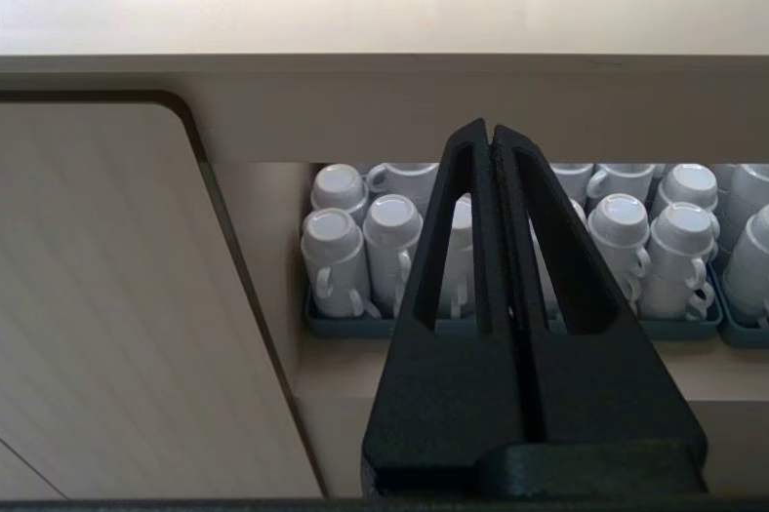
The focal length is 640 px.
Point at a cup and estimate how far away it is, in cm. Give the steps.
Position in the image: (341, 191)
Opposite edges: (315, 180), (367, 199)
Span in the image = sqrt((367 - 315)^2 + (199 - 180)^2) = 55 px
Real span ≈ 7.0 cm
Distance from the camera = focal length * real span / span in the image = 640 * 7.0 / 55 = 81.5 cm
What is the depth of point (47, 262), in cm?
57.4
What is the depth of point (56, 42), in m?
0.440
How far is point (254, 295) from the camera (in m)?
0.627
